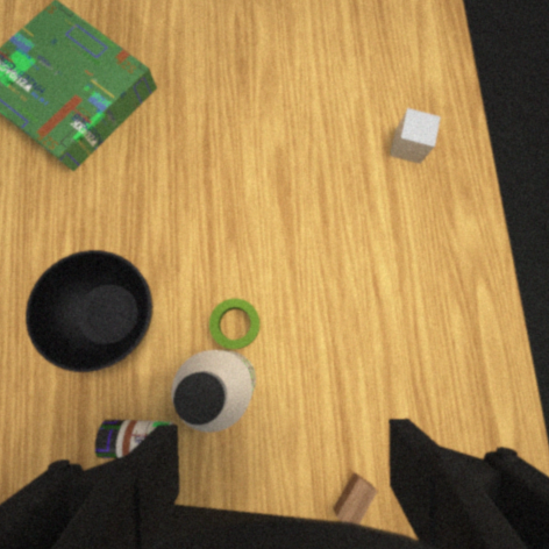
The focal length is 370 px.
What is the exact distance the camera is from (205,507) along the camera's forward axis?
342mm

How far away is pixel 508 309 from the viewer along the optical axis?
0.388 metres

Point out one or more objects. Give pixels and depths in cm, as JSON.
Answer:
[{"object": "battery", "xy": [122, 436], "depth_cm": 32.6}, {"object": "box", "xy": [63, 84], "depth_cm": 39.9}, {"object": "block", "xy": [355, 499], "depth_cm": 32.8}, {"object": "bottle", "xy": [209, 390], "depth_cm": 21.6}, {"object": "bowl", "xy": [88, 311], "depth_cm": 37.7}, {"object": "cube", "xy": [415, 136], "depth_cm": 38.9}]

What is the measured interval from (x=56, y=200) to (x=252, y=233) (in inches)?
8.45

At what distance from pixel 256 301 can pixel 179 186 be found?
6.07 inches

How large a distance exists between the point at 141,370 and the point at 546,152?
1.583 m

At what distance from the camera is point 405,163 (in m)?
0.422

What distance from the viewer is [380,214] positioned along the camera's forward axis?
408 millimetres

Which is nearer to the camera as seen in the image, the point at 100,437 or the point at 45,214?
the point at 100,437

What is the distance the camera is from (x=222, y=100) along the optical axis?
43.5 centimetres

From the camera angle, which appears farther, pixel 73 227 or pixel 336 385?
pixel 73 227

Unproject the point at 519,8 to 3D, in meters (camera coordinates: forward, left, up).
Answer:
(1.467, -0.981, 1.063)

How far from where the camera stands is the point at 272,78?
0.442 meters

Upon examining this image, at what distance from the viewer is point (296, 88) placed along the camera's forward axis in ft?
1.443

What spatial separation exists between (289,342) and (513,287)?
0.828ft

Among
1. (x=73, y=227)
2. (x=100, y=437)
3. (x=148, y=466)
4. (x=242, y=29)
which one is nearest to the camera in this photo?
(x=148, y=466)

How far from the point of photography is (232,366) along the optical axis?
25.4 cm

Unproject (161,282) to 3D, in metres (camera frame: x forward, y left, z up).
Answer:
(0.388, 0.119, -0.008)
